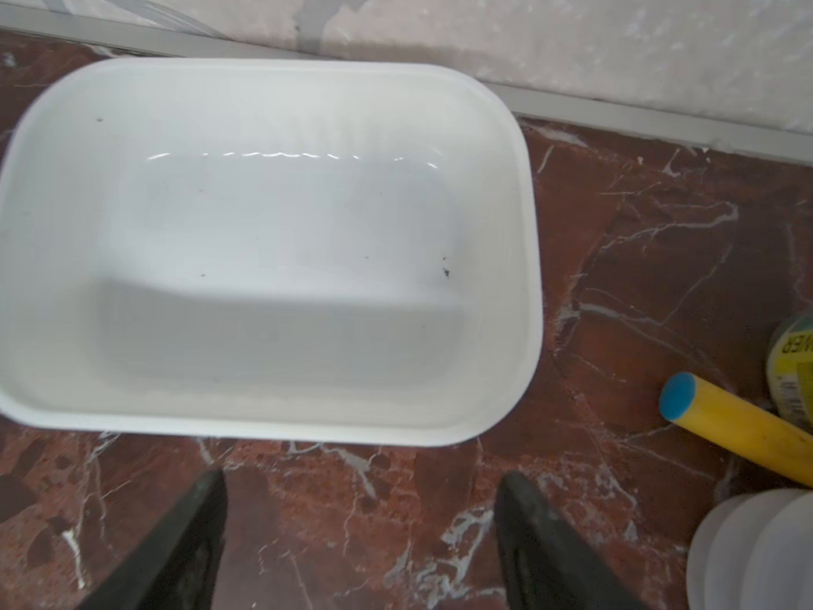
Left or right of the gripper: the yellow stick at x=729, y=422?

right

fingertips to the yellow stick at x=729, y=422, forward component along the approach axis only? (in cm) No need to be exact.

8 cm

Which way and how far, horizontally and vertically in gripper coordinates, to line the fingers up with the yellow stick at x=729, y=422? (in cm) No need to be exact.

18 cm to the right, 6 cm down

